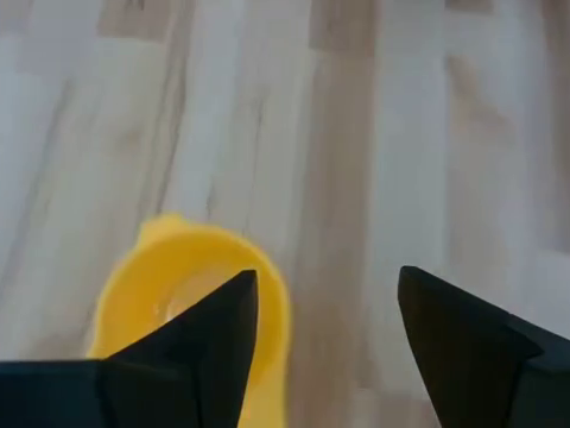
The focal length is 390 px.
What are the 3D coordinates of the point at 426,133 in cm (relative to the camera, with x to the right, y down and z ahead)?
(8.1, -4.6, 21.9)

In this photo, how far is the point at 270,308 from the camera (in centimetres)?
18.8

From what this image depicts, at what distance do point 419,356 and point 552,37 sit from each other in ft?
0.82

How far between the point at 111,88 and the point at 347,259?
167 mm

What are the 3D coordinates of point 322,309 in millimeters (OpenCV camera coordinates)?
(19, 48, 191)

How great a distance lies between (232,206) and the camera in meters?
0.21

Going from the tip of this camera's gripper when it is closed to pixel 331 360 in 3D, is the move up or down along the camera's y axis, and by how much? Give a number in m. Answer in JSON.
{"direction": "down", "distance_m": 0.051}

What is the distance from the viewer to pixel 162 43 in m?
0.23

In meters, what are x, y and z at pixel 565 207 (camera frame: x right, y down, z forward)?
(0.155, -0.004, 0.208)

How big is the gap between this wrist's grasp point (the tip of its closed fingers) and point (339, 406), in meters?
0.10

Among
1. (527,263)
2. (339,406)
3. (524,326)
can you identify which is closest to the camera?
(524,326)

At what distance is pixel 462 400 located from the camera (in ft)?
0.24

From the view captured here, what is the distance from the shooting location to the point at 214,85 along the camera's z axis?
8.91 inches

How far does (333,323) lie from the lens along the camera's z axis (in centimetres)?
18.9

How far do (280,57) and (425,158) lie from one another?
104 mm

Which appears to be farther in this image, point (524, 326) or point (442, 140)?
point (442, 140)

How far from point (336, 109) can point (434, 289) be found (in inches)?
6.14

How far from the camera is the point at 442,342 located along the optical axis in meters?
0.08

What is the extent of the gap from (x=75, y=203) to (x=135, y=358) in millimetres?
174

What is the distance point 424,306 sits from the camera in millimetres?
87

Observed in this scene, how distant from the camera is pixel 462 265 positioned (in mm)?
198

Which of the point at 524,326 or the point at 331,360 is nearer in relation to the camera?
the point at 524,326

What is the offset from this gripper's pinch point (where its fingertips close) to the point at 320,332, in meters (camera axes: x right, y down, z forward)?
(0.005, 0.038, 0.079)

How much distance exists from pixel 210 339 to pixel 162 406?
0.02m

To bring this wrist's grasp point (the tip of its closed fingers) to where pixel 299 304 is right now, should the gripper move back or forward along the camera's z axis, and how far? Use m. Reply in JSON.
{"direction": "forward", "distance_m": 0.083}

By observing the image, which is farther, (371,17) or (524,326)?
(371,17)

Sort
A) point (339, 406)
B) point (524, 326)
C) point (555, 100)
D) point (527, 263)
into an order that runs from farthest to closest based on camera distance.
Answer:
1. point (555, 100)
2. point (527, 263)
3. point (339, 406)
4. point (524, 326)
